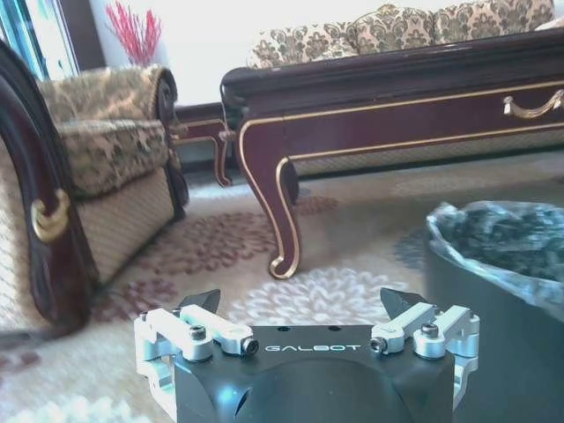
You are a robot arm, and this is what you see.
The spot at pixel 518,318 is 0.222 m above the floor.
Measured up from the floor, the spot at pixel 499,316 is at 0.217 m.
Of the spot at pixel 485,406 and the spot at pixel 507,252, the spot at pixel 485,406 is lower.
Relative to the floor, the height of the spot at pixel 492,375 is 0.144 m.
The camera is 0.430 m above the floor.
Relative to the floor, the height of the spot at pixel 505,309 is 0.227 m.
